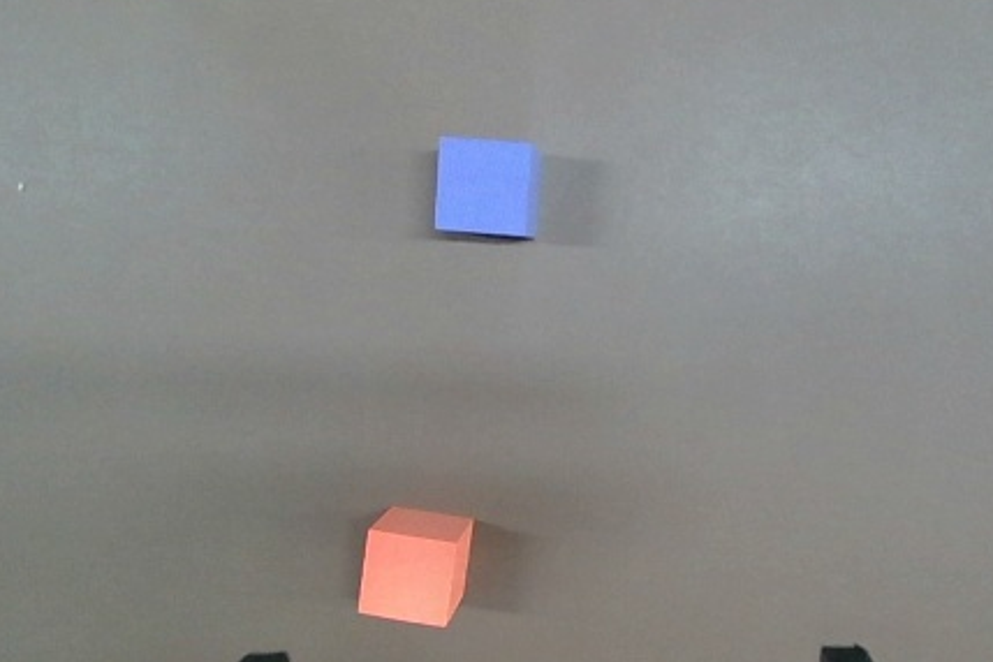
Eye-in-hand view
quick one: in the image, would the orange block at (417, 549) go down or up to get to the sky-blue block at (484, 174)?
=> Up
Is a finger opening of 4.8 cm too small for the orange block at (417, 549)? True or false?
=> True
Is the sky-blue block at (484, 174) too wide to fit in the gripper, which opens to 3 cm? True or false?
=> True
